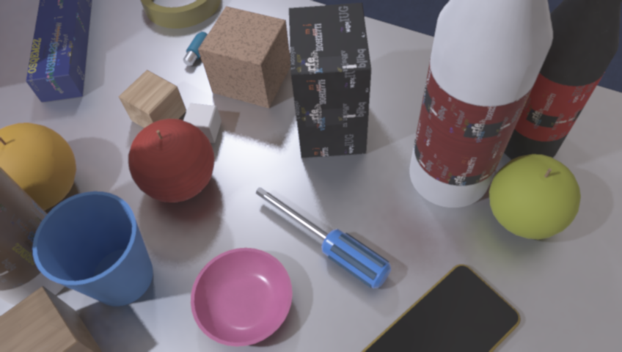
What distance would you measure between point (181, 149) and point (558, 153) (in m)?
0.357

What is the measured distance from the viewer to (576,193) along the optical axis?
451mm

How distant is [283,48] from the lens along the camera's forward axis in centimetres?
57.4

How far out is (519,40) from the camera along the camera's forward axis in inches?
13.51

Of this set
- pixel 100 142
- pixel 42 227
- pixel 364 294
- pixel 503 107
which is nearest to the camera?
pixel 503 107

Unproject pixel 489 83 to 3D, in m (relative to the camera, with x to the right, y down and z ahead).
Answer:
(0.118, -0.061, 0.365)

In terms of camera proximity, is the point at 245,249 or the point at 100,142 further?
the point at 100,142

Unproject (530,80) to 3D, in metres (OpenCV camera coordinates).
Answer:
(0.149, -0.065, 0.375)

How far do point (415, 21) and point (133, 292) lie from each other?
1611 millimetres

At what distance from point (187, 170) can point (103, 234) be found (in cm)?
9.1

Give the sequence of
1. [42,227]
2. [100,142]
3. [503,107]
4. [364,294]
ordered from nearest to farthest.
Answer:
[503,107] < [42,227] < [364,294] < [100,142]

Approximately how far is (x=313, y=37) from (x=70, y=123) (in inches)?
11.47

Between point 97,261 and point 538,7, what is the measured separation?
1.334ft

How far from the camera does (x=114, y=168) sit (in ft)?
1.822

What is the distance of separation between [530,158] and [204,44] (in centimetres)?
32.1

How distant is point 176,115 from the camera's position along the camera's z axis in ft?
1.889

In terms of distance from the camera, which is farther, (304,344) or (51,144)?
(51,144)

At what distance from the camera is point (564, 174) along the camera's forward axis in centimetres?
45.1

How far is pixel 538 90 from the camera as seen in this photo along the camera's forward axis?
45.5 centimetres

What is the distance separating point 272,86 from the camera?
575 mm

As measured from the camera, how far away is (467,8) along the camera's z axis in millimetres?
347

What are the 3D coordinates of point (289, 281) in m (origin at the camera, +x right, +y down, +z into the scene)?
(-0.018, 0.088, 0.461)
